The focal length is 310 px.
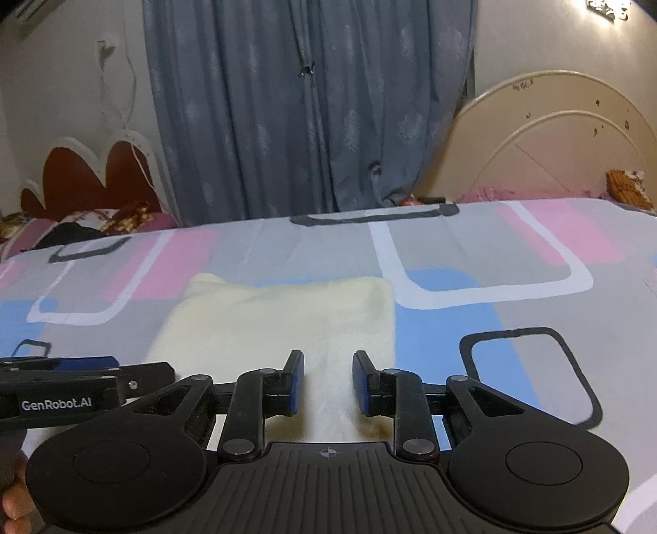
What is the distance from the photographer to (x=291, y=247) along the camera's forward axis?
0.375 m

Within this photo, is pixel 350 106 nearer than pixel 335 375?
No

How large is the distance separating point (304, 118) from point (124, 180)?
955 millimetres

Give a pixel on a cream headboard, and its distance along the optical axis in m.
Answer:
(554, 140), 1.001 m

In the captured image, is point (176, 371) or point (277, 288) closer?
point (176, 371)

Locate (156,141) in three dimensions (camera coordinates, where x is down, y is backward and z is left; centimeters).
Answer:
(-67.4, -116.1, 81.3)

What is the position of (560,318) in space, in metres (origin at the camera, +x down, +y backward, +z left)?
(0.032, -0.225, -0.216)

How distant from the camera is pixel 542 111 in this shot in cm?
94.1

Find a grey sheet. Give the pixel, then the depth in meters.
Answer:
(452, 247), 0.338 meters

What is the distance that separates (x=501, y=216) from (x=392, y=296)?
0.867ft

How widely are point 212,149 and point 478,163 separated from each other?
112.0cm

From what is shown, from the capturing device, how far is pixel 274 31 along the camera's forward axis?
87.1cm

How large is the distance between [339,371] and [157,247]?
395 millimetres

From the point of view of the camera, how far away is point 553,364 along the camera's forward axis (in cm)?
19.1

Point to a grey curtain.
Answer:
(312, 107)

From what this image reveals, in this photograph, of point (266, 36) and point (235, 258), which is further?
point (266, 36)

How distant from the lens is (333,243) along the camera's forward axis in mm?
372

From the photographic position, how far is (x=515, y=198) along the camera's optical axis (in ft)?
3.740

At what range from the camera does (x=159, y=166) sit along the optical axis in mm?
1218

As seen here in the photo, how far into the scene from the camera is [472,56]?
884mm
